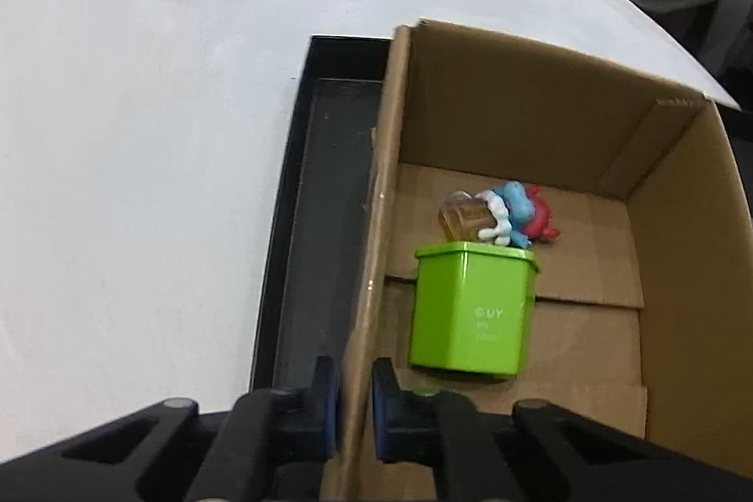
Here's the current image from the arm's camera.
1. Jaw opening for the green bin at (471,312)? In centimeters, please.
Around 5 centimeters.
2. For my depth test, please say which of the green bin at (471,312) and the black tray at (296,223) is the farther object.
The black tray.
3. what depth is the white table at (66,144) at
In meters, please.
Around 0.27 meters.
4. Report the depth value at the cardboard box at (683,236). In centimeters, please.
Around 18 centimeters.
